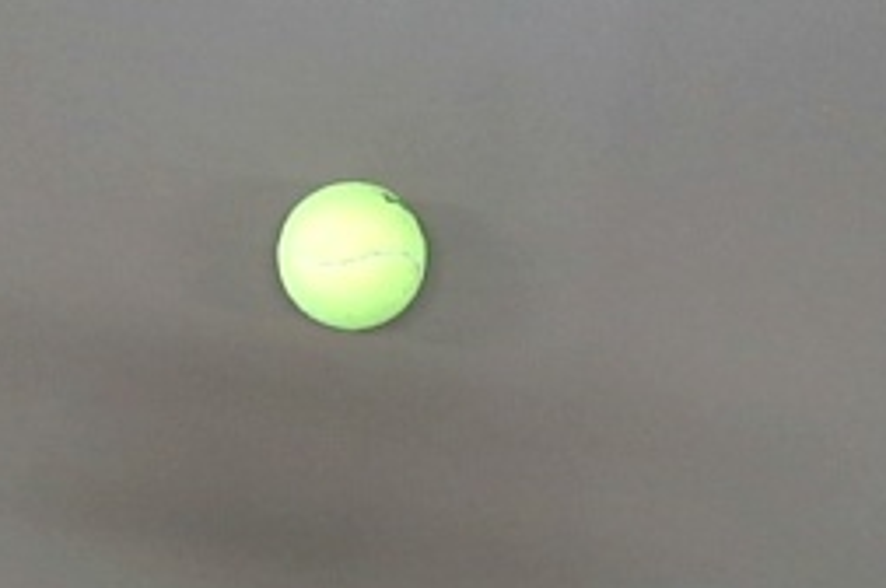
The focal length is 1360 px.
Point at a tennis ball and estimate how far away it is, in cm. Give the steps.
Location: (351, 250)
Endpoints: (278, 257), (425, 257)
Size in the image = 425 - 278 = 147 px
True size: about 6.5 cm
Distance = focal length * true size / size in the image = 1360 * 6.5 / 147 = 60.1 cm
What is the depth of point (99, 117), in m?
0.638
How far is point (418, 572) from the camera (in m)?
0.664
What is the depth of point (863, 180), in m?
0.622
